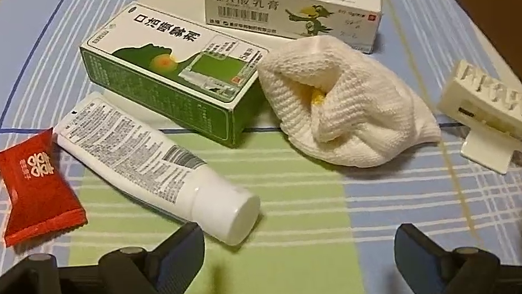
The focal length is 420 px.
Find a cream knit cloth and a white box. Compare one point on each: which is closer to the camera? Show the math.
Cream knit cloth: at (341, 108), depth ≈ 21.0 cm
White box: at (288, 6), depth ≈ 28.0 cm
Compare the depths: 21.0 < 28.0
Answer: cream knit cloth
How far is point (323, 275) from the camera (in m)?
0.194
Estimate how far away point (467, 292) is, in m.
0.077
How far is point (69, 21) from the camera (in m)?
0.291
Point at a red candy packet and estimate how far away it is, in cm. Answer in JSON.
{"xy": [45, 204], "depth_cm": 18.1}
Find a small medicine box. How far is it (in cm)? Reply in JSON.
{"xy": [188, 72], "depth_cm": 22.7}
